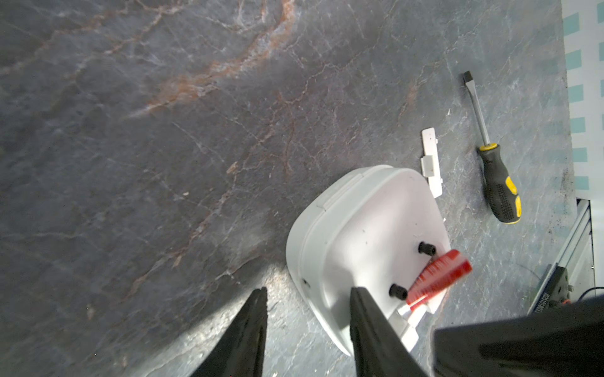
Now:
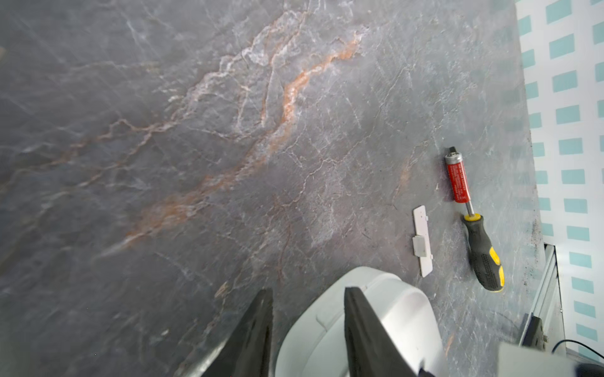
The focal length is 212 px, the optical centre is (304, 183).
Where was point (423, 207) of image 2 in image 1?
[432, 130]
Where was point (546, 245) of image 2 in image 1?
[580, 200]
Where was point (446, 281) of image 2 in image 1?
[457, 209]
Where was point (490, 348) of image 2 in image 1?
[505, 285]
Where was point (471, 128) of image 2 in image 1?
[491, 55]
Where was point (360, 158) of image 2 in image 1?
[364, 68]
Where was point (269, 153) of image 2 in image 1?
[270, 49]
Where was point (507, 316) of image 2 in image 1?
[527, 259]
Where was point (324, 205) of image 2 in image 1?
[327, 109]
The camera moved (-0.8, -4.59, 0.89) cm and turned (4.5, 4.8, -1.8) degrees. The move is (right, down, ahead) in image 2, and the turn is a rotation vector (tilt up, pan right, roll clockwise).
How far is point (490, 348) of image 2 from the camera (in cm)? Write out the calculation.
Same point in image 1: (505, 285)
Lens distortion: small, but non-square pixels can throw off triangulation
Depth ~ 26.9 cm
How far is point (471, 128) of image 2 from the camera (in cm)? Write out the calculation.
Same point in image 1: (491, 55)
Lens distortion: small, but non-square pixels can throw off triangulation
Depth ~ 25.2 cm
